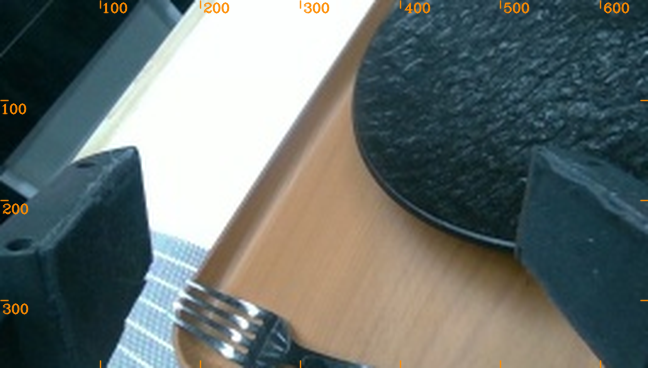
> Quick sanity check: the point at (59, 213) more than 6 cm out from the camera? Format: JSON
{"answer": true}
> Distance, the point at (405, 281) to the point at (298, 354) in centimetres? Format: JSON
{"answer_cm": 5}
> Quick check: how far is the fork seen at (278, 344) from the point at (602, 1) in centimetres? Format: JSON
{"answer_cm": 18}
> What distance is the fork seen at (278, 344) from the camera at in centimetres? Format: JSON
{"answer_cm": 20}
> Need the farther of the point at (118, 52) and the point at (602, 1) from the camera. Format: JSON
{"answer": "point at (118, 52)"}
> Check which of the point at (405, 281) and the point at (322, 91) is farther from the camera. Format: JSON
{"answer": "point at (322, 91)"}
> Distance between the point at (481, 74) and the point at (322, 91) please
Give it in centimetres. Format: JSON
{"answer_cm": 9}
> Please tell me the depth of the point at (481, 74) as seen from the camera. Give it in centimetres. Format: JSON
{"answer_cm": 22}
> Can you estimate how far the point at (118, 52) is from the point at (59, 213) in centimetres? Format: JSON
{"answer_cm": 180}
